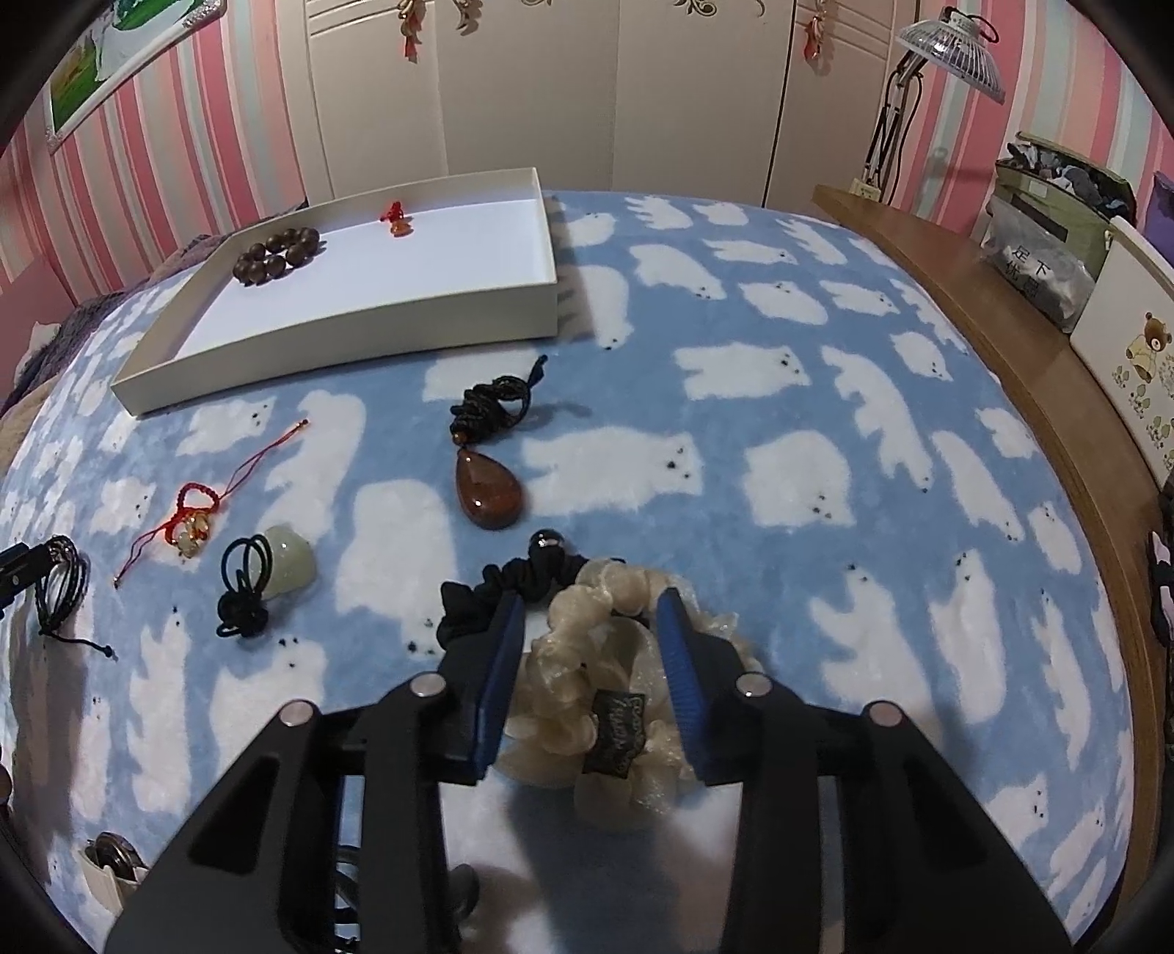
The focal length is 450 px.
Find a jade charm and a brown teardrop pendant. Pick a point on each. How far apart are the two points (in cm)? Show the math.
Jade charm: pixel (290, 562), depth ≈ 15.4 cm
Brown teardrop pendant: pixel (489, 489), depth ≈ 17.1 cm
Difference in the image plane ≈ 8.9 cm
Depth difference = 17.1 - 15.4 = 1.7 cm
Distance = √(difference in the image plane² + depth difference²) = √(8.9² + 1.7²) = 9.1 cm
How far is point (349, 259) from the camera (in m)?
0.302
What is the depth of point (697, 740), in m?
0.065
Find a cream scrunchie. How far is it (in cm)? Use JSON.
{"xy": [624, 690], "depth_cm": 11.6}
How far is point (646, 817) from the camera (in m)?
0.105
